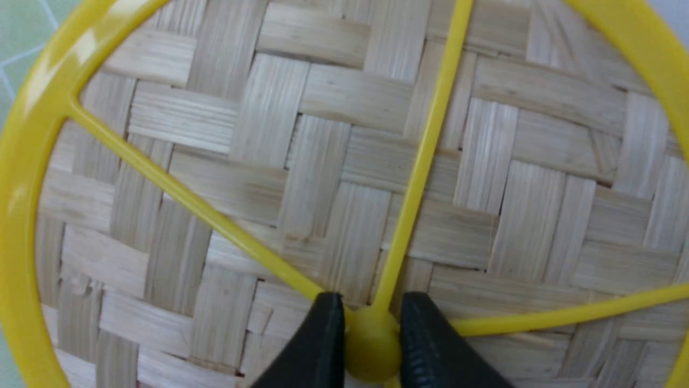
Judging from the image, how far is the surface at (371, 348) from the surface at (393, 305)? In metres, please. 0.015 m.
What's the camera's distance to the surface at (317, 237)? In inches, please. 4.7 in.
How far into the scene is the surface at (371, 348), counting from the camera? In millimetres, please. 106 mm.
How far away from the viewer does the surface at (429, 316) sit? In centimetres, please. 10.0 cm.
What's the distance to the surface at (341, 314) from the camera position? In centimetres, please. 10.4 cm.
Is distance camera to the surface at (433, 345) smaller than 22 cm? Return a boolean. True
